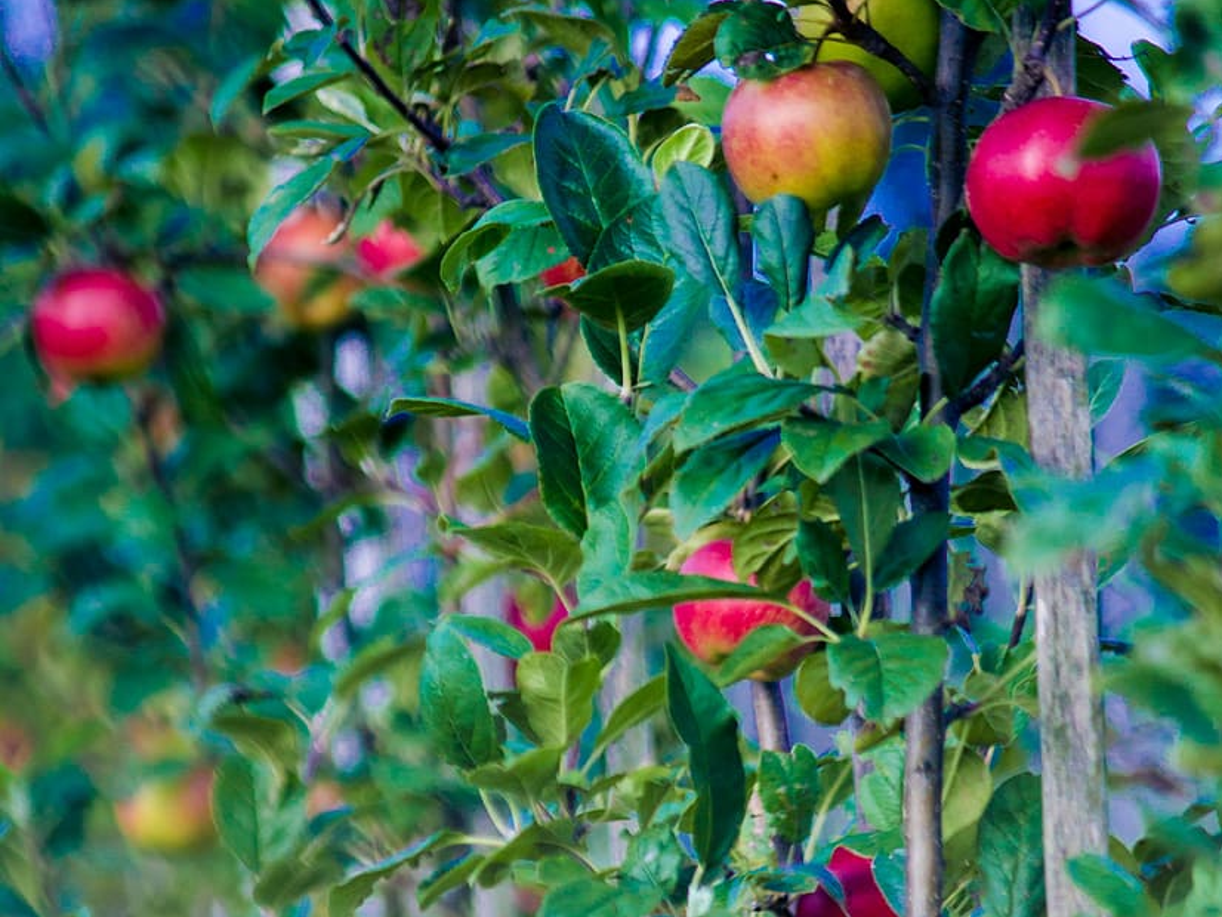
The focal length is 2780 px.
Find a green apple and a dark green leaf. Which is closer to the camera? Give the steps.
Green apple: pixel (886, 19), depth ≈ 115.9 cm
Dark green leaf: pixel (707, 756), depth ≈ 103.3 cm
Compare the depths: 103.3 < 115.9
Closer to the camera: dark green leaf
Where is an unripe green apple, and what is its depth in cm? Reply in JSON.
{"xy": [808, 135], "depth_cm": 111.2}
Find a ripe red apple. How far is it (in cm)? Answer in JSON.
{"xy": [1060, 187], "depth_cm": 100.2}
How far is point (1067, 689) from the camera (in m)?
1.04
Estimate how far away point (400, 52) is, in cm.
142.4
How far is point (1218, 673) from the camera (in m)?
0.84
